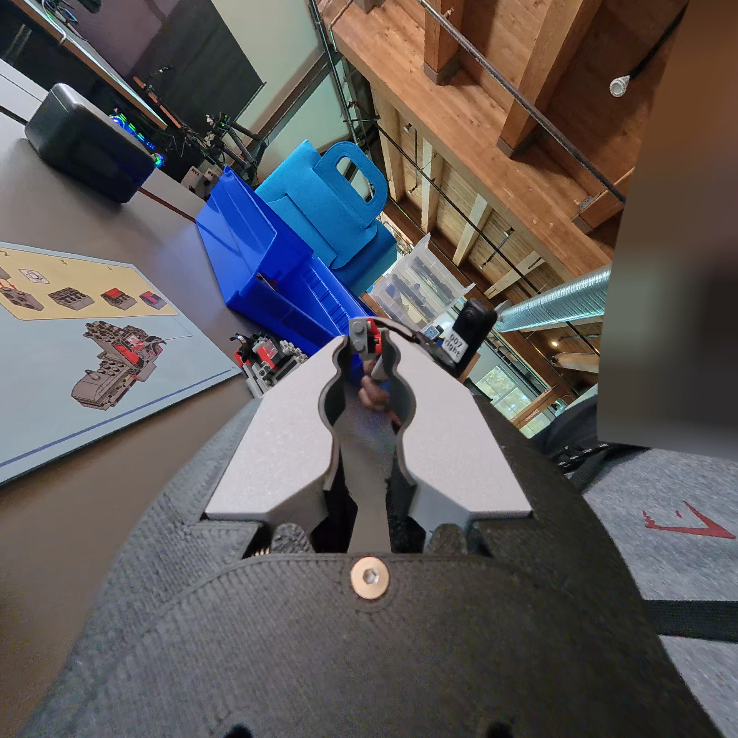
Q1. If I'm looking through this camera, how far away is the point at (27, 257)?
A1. Its depth is about 0.178 m.

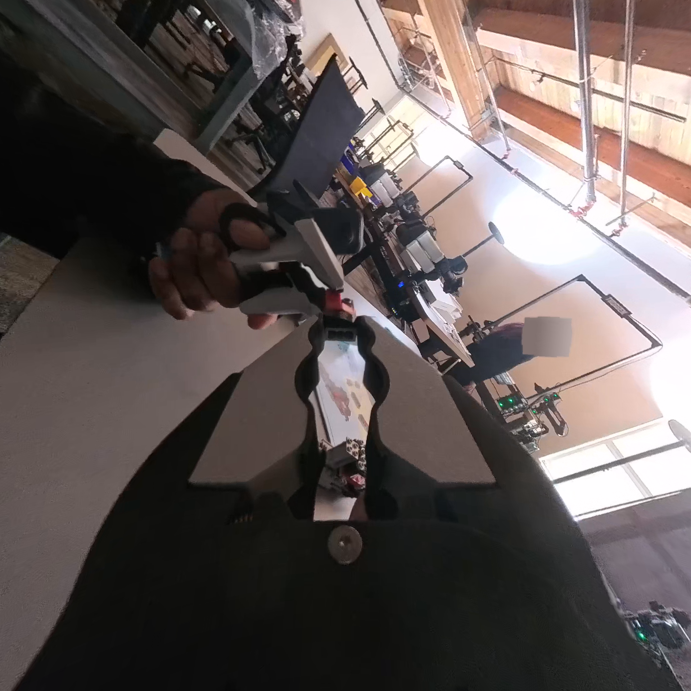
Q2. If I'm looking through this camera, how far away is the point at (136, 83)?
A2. Its depth is about 1.504 m.

